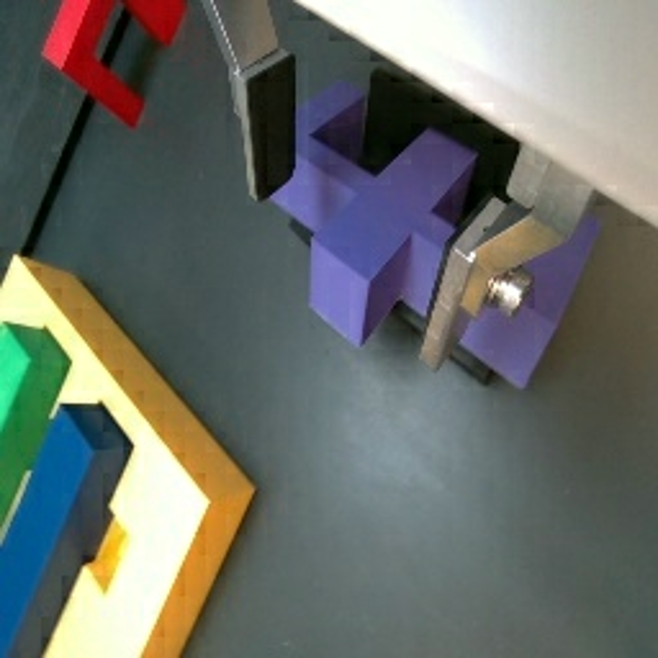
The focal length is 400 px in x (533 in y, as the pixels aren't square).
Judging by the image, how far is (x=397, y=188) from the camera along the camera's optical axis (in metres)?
0.193

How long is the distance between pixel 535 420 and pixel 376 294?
11.3 centimetres

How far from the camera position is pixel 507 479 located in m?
0.217

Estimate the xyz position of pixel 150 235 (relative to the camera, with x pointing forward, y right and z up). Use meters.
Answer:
(0.334, -0.143, 0.061)

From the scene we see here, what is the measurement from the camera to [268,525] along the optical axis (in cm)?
26.5

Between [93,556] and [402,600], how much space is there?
196 millimetres

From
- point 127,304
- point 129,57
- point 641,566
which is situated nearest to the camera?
point 641,566

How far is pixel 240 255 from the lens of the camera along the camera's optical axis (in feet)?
0.979

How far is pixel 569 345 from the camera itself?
21.4 centimetres

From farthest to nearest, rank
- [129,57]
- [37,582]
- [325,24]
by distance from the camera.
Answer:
1. [129,57]
2. [325,24]
3. [37,582]

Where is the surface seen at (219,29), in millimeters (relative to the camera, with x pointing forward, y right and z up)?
(143, -36, 81)

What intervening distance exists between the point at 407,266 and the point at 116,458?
0.187 meters

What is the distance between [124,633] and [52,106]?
0.344 meters

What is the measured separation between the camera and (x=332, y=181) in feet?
0.644

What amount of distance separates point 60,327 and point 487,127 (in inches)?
11.45

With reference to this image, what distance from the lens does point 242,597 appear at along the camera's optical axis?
10.49 inches

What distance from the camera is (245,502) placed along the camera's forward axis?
0.858ft

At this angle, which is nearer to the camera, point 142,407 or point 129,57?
point 142,407

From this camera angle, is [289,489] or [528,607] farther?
[289,489]

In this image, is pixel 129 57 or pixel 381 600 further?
pixel 129 57

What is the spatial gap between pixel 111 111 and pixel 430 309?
1.064 feet

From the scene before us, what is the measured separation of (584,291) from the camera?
0.703 feet

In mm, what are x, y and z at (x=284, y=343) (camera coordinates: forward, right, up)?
(277, -26, -6)
